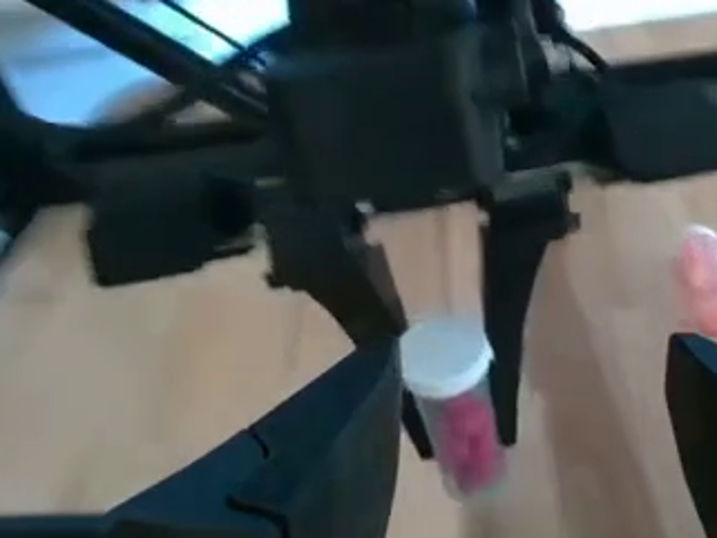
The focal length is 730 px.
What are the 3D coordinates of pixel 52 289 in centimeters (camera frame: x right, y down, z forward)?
(-20.0, 1.2, 51.9)

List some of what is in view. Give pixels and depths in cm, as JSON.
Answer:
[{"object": "pink bottle", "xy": [459, 402], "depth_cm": 19.4}]

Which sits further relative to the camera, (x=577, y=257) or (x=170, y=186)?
(x=577, y=257)

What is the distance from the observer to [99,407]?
0.429 meters

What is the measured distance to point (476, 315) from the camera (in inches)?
16.16

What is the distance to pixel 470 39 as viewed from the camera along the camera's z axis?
0.144 metres

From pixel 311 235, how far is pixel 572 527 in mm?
190

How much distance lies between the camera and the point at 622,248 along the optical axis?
0.421 metres

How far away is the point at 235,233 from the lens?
21.0 cm

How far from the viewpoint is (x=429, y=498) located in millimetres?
335

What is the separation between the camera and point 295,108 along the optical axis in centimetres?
14.9

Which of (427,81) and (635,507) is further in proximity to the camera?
(635,507)

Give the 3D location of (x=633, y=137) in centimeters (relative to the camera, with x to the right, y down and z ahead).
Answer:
(7.9, -3.8, 19.7)

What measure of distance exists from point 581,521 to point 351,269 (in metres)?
0.178

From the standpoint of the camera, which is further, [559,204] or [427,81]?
[559,204]

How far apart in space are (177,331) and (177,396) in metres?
0.051

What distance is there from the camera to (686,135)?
7.54 inches

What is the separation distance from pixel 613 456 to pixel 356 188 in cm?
23.5
